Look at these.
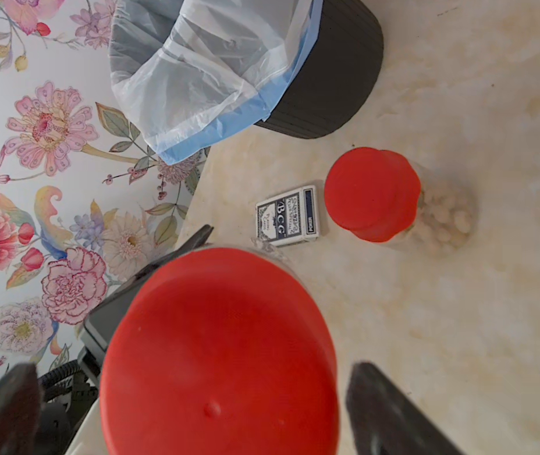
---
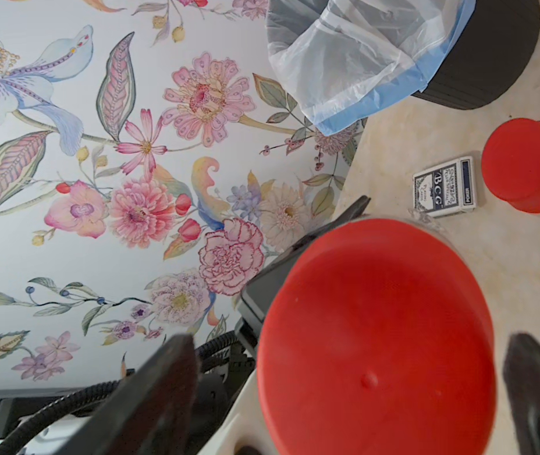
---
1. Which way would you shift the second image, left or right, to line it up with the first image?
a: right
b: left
b
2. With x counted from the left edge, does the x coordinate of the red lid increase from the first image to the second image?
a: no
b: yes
b
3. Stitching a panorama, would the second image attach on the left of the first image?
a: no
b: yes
b
